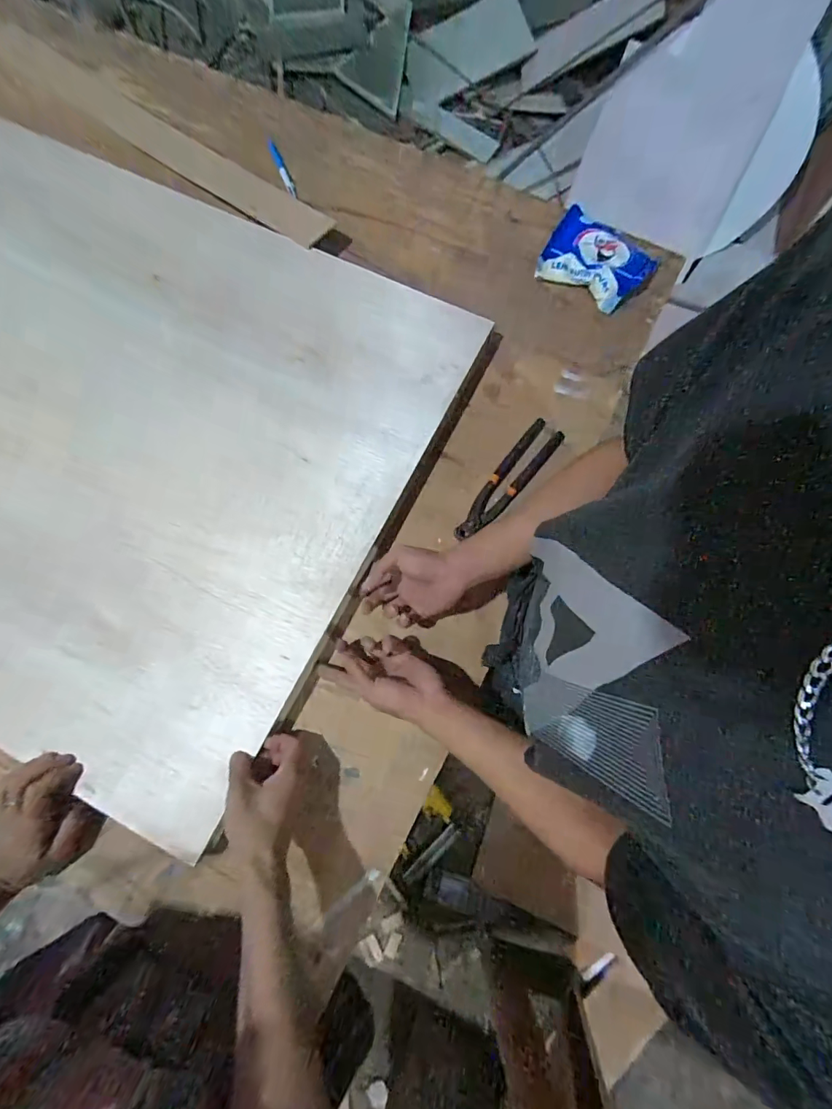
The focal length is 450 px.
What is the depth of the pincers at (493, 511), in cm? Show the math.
Endpoints: (551, 430), (459, 541)
Physical size ≈ 20.6 cm
Size in the image = √((551 − 459)² + (541 − 430)²) = 144 px
Distance from the camera = focal length × physical size ÷ size in the image = 450 × 20.6 ÷ 144 = 64.4 cm
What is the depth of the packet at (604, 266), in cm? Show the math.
Endpoints: (551, 233), (641, 293)
Physical size ≈ 17.2 cm
Size in the image = √((641 − 551)² + (293 − 233)²) = 108 px
Distance from the camera = focal length × physical size ÷ size in the image = 450 × 17.2 ÷ 108 = 71.7 cm
